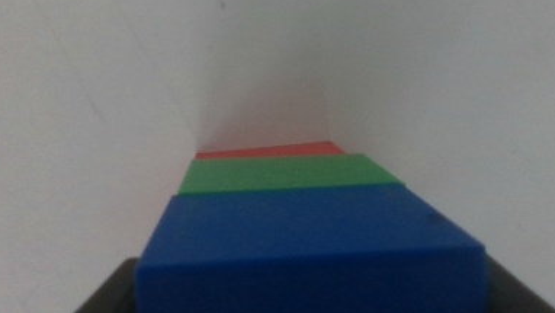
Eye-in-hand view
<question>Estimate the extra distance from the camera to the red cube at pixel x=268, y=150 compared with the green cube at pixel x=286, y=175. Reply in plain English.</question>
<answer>That's about 1.7 in.</answer>
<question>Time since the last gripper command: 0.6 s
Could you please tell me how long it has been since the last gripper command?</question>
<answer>0.6 s</answer>
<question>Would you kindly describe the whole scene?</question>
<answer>Three coloured blocks appear one beyond another, with blue nearest the camera, then green, then red. They are seen against a plain, pale surface with soft shadows.</answer>
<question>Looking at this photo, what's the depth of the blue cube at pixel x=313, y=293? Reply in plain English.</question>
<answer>Roughly 4.2 in from the viewpoint.</answer>
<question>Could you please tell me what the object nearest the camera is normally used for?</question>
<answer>Stacking and building</answer>
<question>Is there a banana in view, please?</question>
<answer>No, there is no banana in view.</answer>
